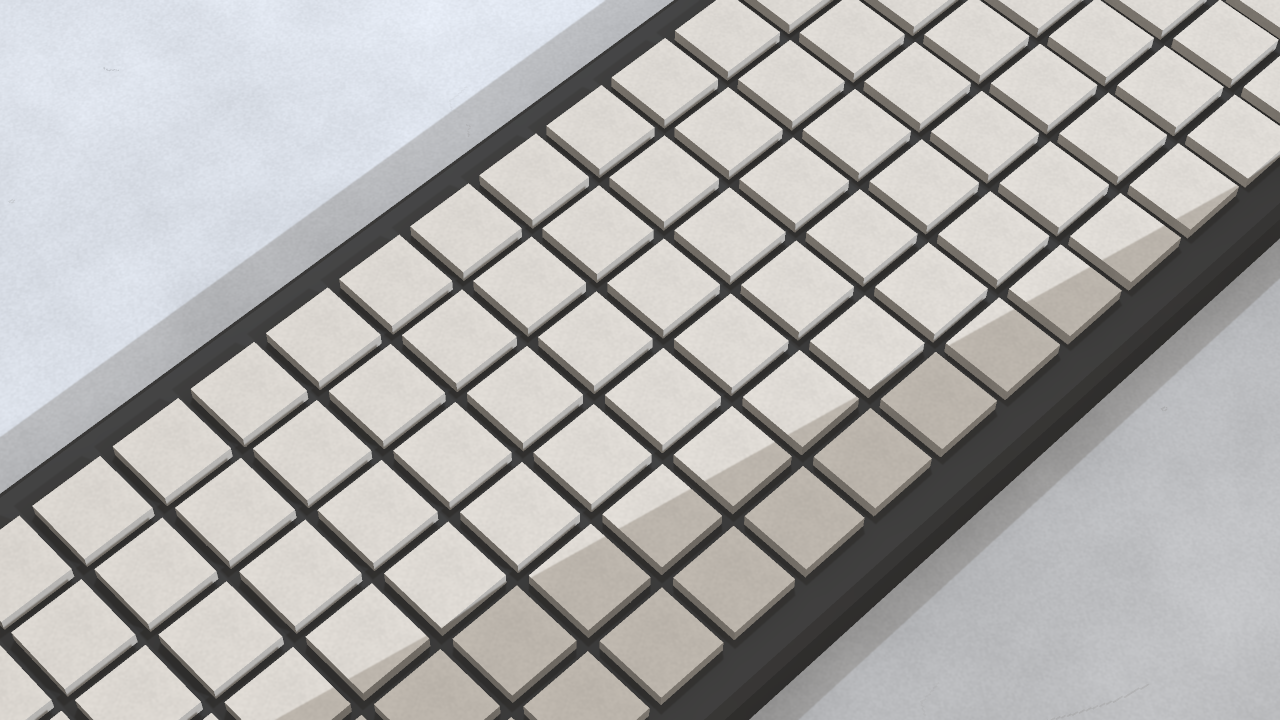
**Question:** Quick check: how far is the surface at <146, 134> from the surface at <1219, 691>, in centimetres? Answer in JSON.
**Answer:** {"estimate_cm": 25.4}

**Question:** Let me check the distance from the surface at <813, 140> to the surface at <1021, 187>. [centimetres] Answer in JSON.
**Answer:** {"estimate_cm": 4.4}

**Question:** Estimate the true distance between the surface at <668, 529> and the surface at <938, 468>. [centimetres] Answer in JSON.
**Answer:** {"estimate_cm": 5.5}

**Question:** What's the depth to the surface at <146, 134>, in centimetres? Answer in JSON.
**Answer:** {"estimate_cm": 55.1}

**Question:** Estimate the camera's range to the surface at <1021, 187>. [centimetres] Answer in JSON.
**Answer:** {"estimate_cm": 52.4}

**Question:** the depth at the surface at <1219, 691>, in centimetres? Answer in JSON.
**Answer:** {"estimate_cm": 47.9}

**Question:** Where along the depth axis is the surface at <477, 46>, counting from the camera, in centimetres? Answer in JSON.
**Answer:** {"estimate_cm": 56.6}

